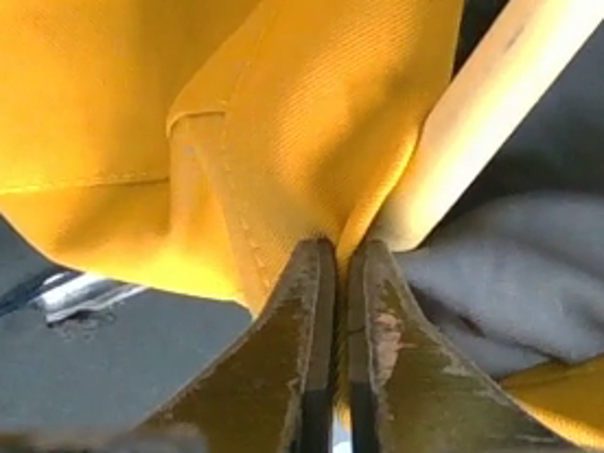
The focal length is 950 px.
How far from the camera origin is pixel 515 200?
0.580 feet

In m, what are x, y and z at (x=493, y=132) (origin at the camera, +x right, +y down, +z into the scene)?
(0.027, -0.013, 0.129)

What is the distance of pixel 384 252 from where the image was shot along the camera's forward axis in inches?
5.24

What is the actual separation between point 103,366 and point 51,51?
0.085 metres

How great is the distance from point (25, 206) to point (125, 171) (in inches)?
0.86

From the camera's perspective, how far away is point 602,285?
176 mm

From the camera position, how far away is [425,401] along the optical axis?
8.5 centimetres

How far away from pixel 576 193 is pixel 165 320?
4.23 inches

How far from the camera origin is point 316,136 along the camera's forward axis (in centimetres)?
14.2

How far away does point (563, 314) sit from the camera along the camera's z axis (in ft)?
0.575

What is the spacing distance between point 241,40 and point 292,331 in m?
0.101

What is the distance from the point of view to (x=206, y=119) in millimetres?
187

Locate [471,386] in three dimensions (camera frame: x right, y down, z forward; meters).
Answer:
(0.016, 0.015, 0.089)

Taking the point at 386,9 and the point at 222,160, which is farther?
the point at 222,160

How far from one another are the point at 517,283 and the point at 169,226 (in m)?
0.078

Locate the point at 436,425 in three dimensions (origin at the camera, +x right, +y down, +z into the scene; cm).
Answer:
(1.1, 1.6, 7.9)

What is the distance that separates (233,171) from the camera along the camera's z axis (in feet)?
0.534

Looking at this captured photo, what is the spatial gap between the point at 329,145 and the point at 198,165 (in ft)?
0.171

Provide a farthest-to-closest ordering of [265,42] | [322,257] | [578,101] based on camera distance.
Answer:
[578,101], [265,42], [322,257]

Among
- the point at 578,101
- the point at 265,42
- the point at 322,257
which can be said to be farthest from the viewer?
the point at 578,101

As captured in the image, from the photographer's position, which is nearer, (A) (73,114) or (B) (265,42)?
(B) (265,42)

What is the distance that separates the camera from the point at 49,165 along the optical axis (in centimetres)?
19.8

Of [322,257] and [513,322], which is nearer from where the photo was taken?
[322,257]
